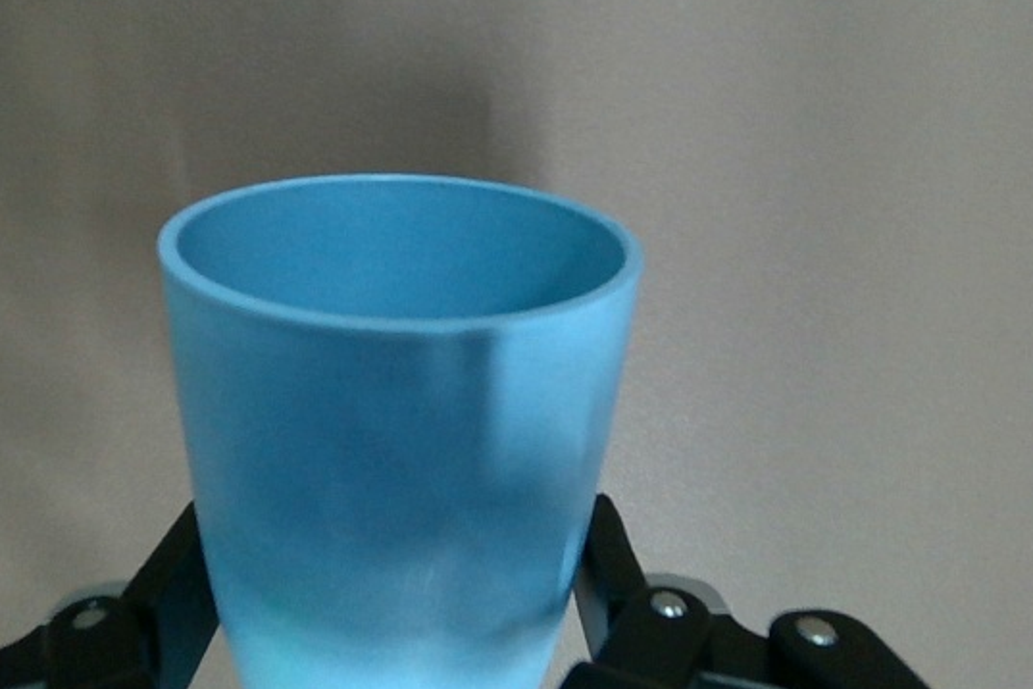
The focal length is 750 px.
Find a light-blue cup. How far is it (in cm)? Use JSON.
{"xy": [401, 343], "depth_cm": 9.6}
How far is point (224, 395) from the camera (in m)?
0.106
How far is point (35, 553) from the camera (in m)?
0.199
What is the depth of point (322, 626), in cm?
11.7
